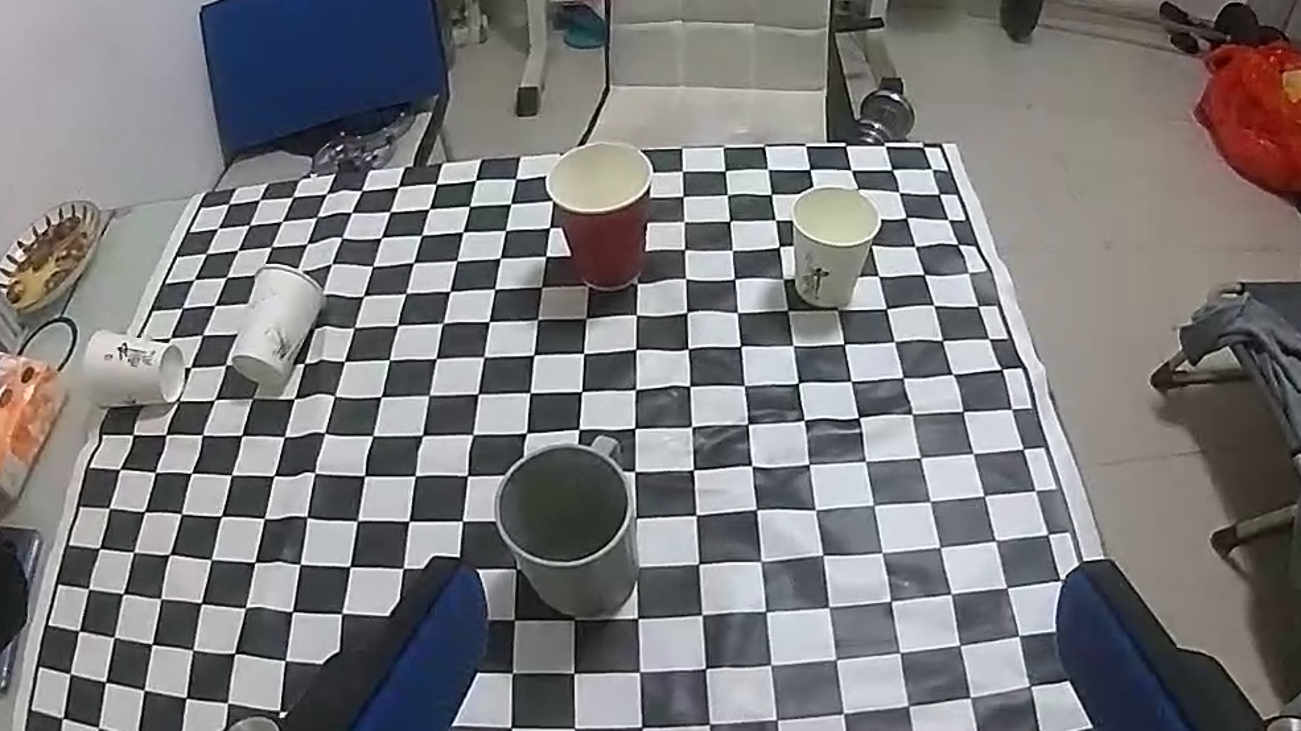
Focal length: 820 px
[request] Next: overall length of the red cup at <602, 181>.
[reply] ~0.131 m
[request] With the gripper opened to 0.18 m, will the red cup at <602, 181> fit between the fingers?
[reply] yes
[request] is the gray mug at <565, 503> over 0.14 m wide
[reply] no
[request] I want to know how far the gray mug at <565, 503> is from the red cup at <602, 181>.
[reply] ~0.282 m
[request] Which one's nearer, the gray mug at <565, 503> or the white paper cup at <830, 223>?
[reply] the gray mug
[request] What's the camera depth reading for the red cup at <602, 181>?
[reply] ~0.669 m
